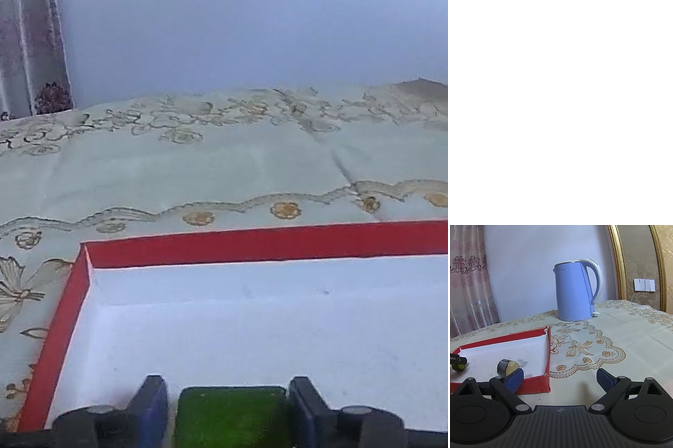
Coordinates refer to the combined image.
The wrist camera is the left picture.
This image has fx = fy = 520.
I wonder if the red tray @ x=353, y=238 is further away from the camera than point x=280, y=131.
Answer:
no
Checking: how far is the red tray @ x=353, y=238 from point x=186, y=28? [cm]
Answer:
around 95.8 cm
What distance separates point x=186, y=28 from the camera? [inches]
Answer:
around 42.3 in
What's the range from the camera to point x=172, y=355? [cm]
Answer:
around 21.0 cm
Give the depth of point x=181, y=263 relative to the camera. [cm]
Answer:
around 23.3 cm
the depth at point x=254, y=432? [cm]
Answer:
around 13.5 cm
